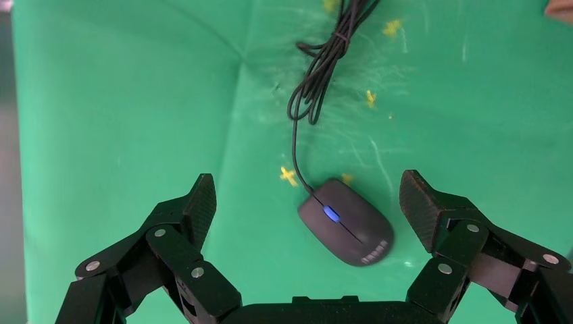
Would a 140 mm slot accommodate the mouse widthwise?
yes
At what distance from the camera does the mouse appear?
282 mm
